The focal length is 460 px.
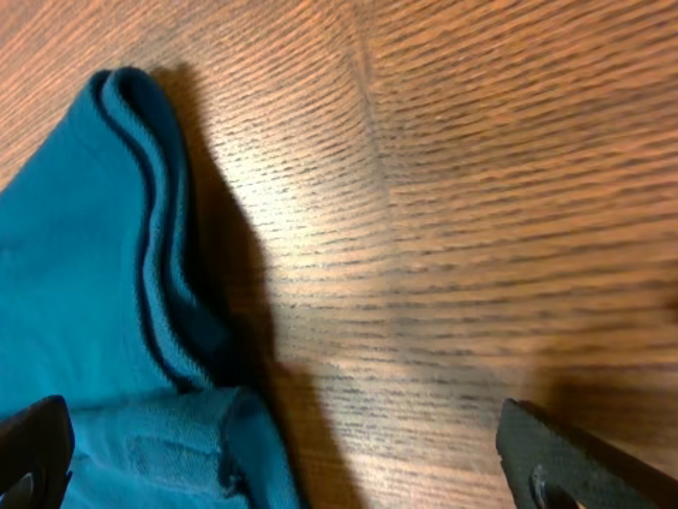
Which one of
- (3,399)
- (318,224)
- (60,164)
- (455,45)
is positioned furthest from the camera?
(3,399)

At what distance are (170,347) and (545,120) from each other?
11.8cm

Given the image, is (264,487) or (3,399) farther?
(3,399)

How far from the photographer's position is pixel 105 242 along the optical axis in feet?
0.513

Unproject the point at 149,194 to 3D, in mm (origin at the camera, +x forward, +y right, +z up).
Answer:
(141, -61, 19)

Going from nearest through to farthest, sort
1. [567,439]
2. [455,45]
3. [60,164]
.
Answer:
[567,439]
[455,45]
[60,164]

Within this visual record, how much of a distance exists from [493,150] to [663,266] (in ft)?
0.123

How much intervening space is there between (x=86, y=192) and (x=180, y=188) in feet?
0.141

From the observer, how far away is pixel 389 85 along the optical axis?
108 millimetres

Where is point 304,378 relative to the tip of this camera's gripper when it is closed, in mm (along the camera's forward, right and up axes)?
(43, -1, -3)

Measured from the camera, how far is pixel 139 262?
0.480 ft

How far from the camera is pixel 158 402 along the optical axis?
0.143m

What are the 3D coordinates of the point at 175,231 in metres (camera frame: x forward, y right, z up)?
(0.139, -0.051, 0.007)

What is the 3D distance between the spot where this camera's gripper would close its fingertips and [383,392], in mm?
37

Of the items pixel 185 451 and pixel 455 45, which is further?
pixel 185 451

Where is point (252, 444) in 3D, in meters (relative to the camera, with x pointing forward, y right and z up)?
(0.136, -0.026, -0.057)

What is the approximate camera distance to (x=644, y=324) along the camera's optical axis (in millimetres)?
93

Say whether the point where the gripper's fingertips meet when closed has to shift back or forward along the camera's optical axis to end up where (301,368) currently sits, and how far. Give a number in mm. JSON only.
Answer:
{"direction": "forward", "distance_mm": 43}

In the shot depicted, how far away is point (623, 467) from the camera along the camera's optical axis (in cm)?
6.9

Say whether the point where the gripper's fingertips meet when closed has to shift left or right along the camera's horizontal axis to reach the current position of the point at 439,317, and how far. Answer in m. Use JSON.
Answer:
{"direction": "right", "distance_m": 0.033}

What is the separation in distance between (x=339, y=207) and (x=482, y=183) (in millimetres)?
36

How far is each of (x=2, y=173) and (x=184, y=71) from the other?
138 millimetres

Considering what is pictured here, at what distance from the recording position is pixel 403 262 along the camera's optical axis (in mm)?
115

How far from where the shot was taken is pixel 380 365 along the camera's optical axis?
12.3 cm

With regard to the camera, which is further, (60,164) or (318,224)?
(60,164)

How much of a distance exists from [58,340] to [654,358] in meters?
0.204

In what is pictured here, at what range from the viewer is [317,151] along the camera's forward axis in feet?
0.396
